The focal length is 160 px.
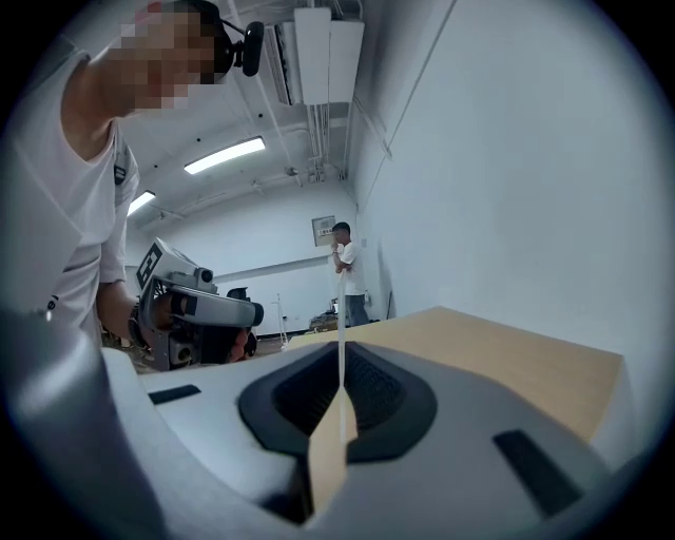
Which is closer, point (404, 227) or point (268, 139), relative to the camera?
point (404, 227)

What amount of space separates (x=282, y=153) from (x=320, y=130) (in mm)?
840

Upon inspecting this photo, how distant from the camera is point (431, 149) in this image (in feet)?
2.260

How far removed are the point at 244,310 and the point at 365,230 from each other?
264.7 centimetres

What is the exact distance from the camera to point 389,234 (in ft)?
5.342

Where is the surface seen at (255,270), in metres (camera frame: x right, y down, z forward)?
(-1.674, 0.061, 2.938)

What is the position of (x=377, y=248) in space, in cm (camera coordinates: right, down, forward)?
(51.0, -26.5, 216.6)

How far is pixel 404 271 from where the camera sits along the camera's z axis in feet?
4.733

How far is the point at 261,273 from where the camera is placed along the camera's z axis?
2.939m

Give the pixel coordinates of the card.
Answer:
(341, 315)

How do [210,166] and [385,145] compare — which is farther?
[210,166]

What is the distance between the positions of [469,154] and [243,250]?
3.447 meters

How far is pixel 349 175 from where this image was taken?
2.737 metres

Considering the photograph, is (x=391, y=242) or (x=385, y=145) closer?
(x=385, y=145)

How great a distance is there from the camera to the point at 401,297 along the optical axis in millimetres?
1616

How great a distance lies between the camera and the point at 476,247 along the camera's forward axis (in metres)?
0.589

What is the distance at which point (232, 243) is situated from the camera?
2865mm

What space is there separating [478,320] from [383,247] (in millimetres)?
1409
